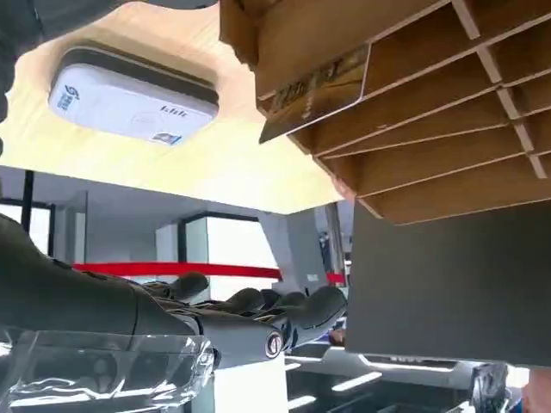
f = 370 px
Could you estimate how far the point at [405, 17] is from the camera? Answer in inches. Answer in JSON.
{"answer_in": 5.9}
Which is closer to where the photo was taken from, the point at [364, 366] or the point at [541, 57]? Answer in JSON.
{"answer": "point at [541, 57]"}
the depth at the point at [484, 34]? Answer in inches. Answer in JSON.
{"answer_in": 6.1}
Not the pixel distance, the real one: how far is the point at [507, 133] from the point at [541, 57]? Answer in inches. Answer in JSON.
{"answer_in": 2.1}
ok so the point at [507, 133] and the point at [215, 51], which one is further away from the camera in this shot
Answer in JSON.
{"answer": "point at [215, 51]"}
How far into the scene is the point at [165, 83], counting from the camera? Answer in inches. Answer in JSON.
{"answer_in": 11.4}
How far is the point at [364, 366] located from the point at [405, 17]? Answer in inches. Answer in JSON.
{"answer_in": 302.2}
